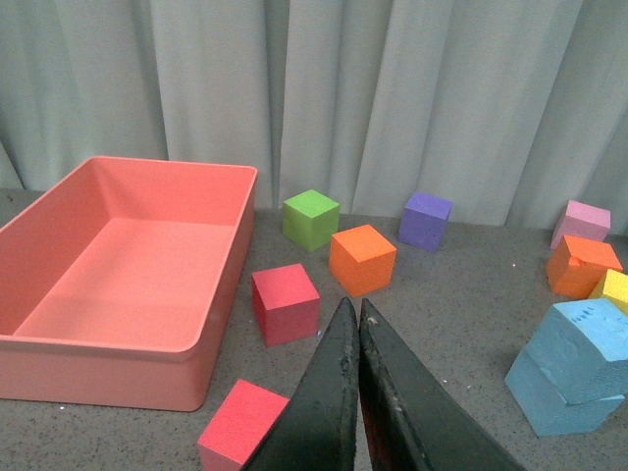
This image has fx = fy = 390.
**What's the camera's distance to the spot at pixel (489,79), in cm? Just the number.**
54.0

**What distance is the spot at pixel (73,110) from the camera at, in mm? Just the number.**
613

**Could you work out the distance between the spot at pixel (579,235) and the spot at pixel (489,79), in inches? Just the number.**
10.7

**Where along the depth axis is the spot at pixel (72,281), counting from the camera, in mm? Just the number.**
497

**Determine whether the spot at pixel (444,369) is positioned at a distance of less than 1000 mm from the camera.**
yes

